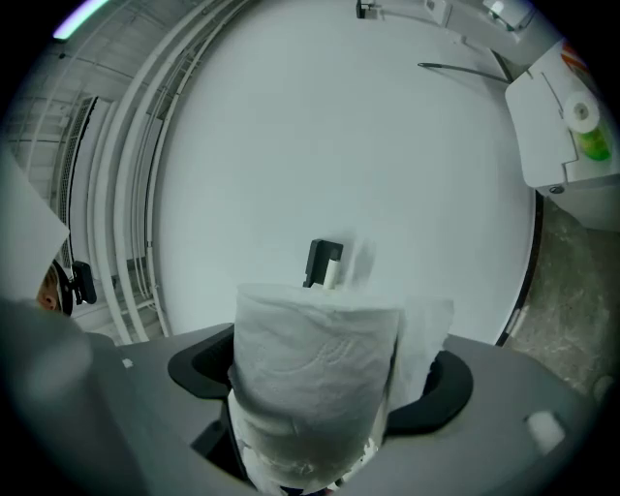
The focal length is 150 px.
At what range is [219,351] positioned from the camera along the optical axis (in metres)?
0.05

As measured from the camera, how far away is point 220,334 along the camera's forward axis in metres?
0.06

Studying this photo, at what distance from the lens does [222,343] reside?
53 millimetres

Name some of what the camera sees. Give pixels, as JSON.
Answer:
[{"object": "holder", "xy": [324, 263]}]
